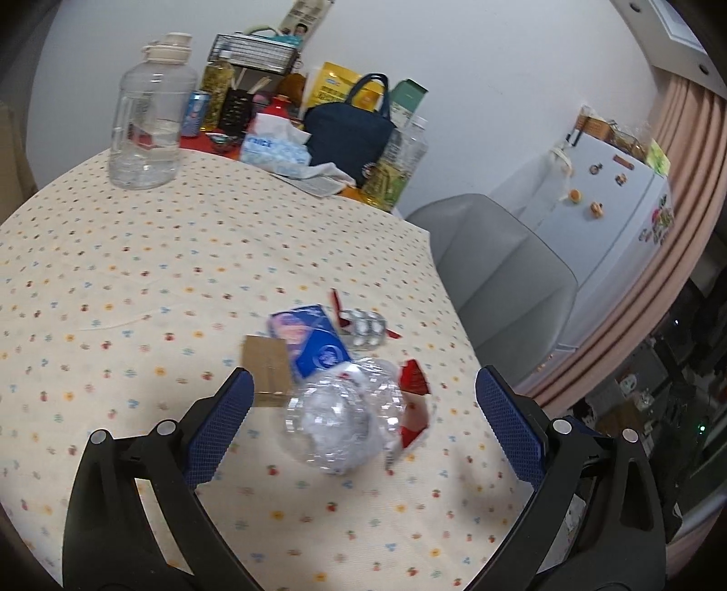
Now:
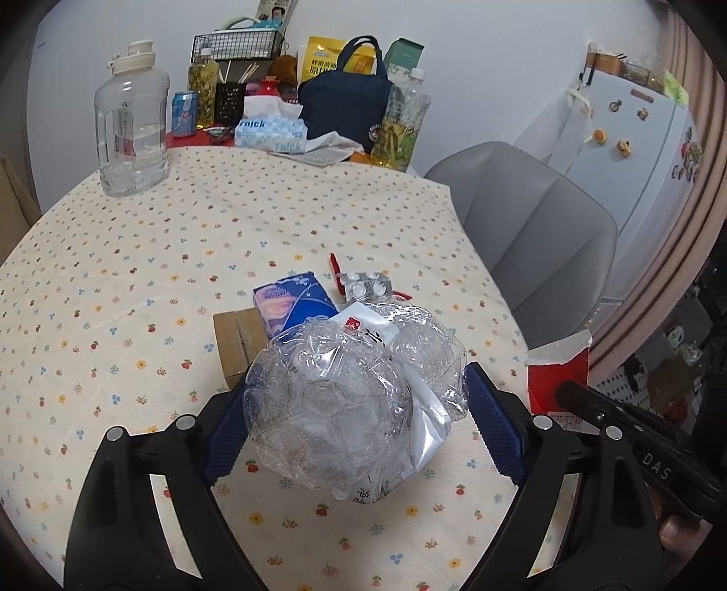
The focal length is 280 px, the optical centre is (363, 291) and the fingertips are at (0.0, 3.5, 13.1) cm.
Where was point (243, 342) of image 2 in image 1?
[270, 366]
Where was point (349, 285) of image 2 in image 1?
[355, 322]
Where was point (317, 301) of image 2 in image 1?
[327, 332]
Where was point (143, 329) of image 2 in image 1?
[160, 336]
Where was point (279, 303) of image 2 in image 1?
[295, 330]
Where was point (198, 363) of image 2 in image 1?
[218, 376]
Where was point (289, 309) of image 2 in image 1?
[305, 337]
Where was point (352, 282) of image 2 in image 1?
[357, 319]
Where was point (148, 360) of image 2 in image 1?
[167, 368]
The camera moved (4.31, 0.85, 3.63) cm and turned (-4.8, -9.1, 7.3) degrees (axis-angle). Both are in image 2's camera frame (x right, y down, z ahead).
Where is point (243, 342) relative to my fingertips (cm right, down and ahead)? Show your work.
Same point in image 1: (270, 366)
Lens distortion: small
With the camera's turn undone = (270, 366) rotated by (4.8, 9.1, -7.3) degrees = (327, 347)
Disparity in x = 327 - 243 = 84 px
Pixels from centre = 327 - 363 = -36 px
Depth = (focal length * move right - pixels from centre * move ahead) / disparity = (280 * 4.31 - (-36) * 3.63) / 84 = (1206.8 - (-130.68)) / 84 = 1337.48 / 84 = 15.9 cm
Right of the camera: about -7.4 cm
Down from the camera: about 3.2 cm
Offset = (right, down, depth) - fingertips = (-7.4, 3.2, 15.9) - (0.0, 3.5, 13.1) = (-7.4, -0.3, 2.8) cm
Would the fingertips close on that exact spot? no
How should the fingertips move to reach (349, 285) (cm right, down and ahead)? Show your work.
Same point in image 1: (355, 322)
Lens distortion: small
With the camera's turn undone = (355, 322) rotated by (4.8, 9.1, -7.3) degrees = (402, 297)
Disparity in x = 402 - 349 = 53 px
Pixels from centre = 402 - 363 = 39 px
Depth = (focal length * move right - pixels from centre * move ahead) / disparity = (280 * 4.31 - 39 * 3.63) / 53 = (1206.8 - 141.57) / 53 = 1065.23 / 53 = 20.1 cm
Right of the camera = (x - centre x) * depth / focal length = (349 - 363) * 20.1 / 280 = -1.0 cm
Down from the camera = (y - centre y) * depth / focal length = (285 - 291) * 20.1 / 280 = -0.4 cm
Offset = (right, down, depth) - fingertips = (-1.0, -0.4, 20.1) - (0.0, 3.5, 13.1) = (-1.0, -3.9, 7.0) cm
Would the fingertips close on that exact spot? no
